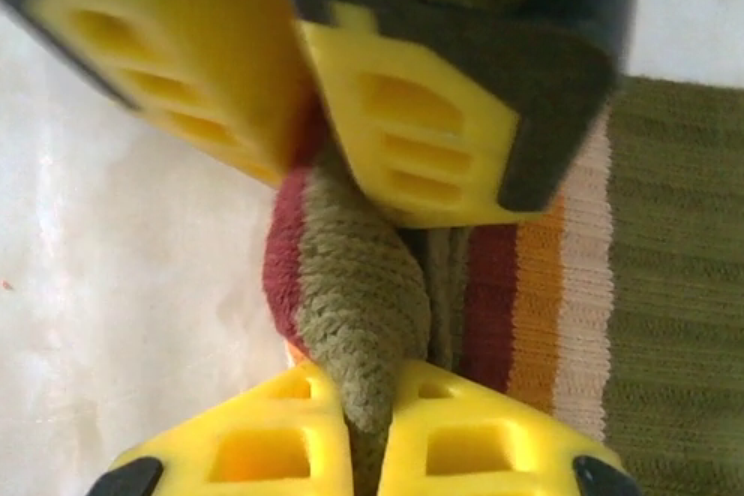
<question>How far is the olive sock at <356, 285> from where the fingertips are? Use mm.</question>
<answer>about 21 millimetres</answer>
